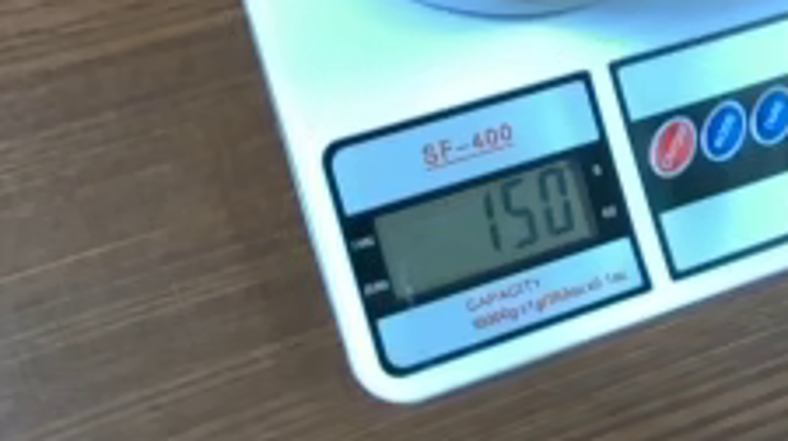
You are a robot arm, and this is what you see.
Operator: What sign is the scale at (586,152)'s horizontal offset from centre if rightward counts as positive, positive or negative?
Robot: positive
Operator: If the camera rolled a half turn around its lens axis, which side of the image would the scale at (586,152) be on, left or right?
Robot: left
